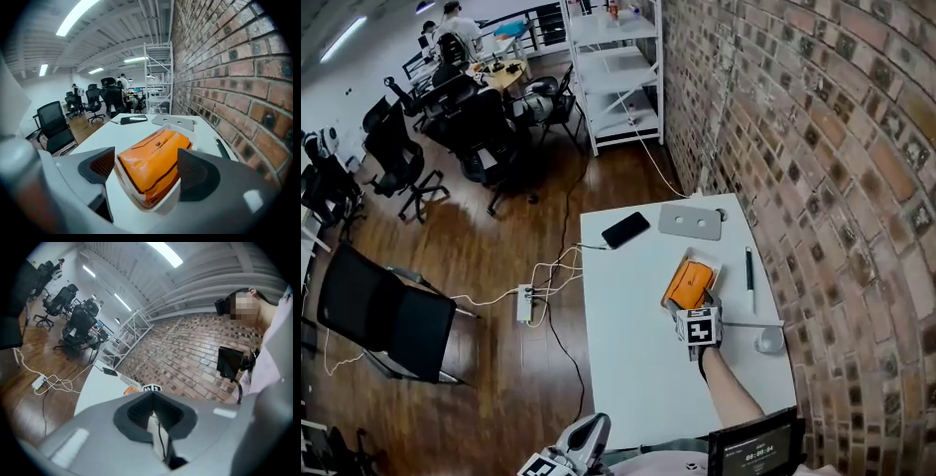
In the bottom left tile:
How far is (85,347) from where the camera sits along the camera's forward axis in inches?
59.98

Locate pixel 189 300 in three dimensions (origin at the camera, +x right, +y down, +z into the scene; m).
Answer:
(0.873, -1.237, 1.074)

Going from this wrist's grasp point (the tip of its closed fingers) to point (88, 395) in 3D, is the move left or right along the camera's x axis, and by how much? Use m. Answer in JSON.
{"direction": "left", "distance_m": 0.312}

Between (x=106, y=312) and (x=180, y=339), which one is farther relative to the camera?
(x=106, y=312)

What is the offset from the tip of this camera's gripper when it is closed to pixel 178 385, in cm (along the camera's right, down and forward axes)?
(26.9, 19.8, 47.0)

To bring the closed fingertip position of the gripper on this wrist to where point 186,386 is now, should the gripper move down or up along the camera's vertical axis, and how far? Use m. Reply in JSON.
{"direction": "down", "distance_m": 0.192}

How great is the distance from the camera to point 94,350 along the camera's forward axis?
55.72 inches

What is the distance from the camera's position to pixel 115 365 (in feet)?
5.725

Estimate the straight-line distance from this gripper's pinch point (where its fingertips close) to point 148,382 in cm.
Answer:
74.7

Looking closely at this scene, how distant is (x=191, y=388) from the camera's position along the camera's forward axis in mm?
494

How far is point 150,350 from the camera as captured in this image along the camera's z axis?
124.2 cm

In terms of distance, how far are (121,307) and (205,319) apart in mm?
4151

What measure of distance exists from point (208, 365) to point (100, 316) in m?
5.162

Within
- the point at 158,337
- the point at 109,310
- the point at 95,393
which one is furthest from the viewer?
the point at 109,310

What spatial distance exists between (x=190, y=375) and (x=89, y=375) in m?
0.793

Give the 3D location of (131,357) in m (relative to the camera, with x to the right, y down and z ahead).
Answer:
(-0.382, -0.012, 1.534)

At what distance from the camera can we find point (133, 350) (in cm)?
173.9

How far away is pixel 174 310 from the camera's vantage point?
1.810 meters

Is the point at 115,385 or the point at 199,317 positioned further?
the point at 199,317

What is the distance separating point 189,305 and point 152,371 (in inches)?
71.21

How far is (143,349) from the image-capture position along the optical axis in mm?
1437

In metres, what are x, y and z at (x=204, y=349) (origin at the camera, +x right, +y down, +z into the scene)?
(0.587, -0.092, 0.602)

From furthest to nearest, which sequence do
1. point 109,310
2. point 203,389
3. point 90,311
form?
point 109,310, point 90,311, point 203,389

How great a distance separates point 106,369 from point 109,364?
4.544 feet

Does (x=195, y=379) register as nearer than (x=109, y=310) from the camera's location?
Yes

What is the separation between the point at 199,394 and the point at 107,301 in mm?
5020

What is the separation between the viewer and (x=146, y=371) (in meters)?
0.963
